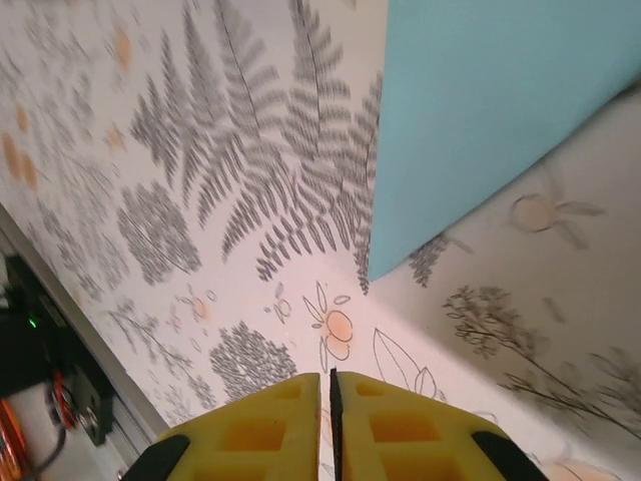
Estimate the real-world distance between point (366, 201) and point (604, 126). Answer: ~5.6 centimeters
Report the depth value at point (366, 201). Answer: ~11.0 centimeters
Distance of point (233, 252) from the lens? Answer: ~15.4 centimeters
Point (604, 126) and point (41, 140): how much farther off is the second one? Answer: ~19.5 centimeters
